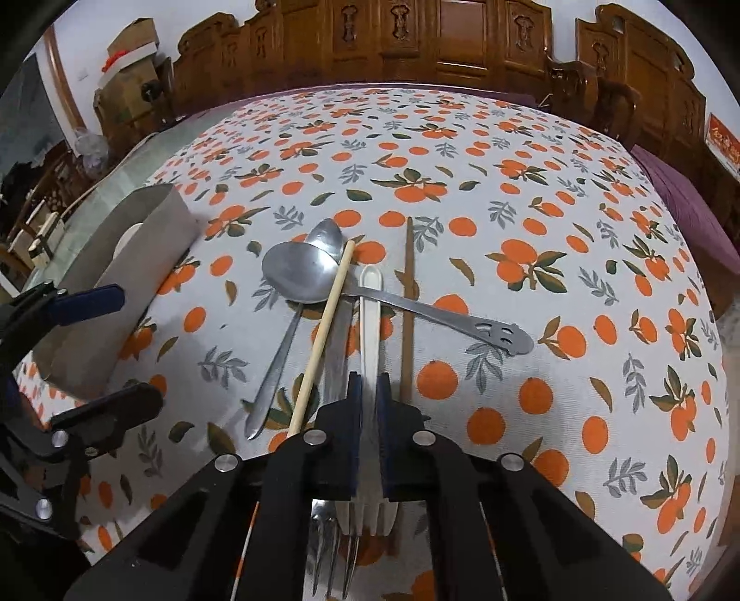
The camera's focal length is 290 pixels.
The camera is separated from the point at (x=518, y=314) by 15cm.
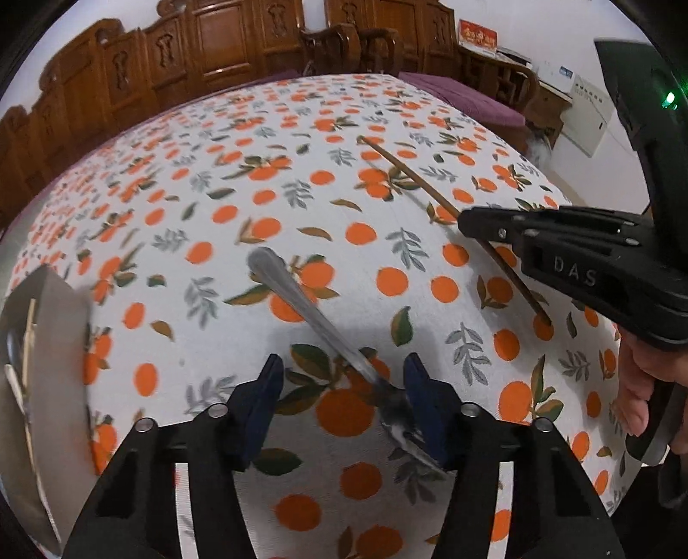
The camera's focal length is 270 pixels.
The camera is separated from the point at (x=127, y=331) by 13cm.
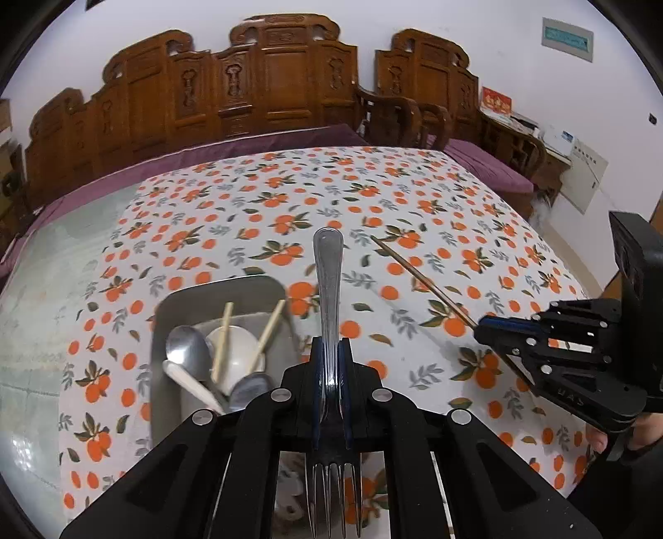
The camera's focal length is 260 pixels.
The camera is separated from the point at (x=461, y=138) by 121cm.
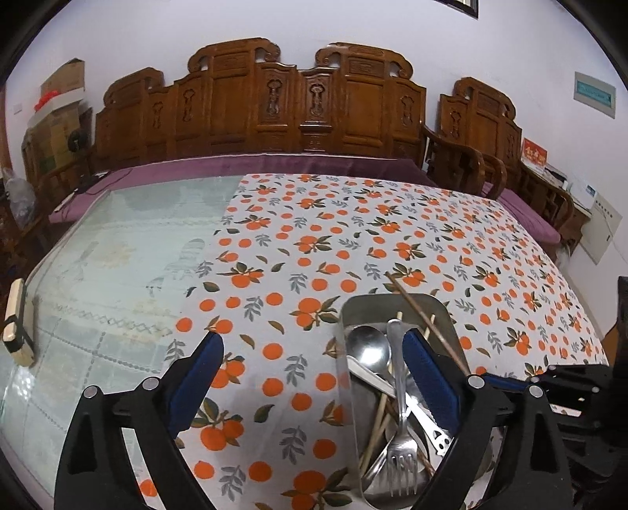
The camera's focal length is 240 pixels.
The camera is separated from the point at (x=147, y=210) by 47cm.
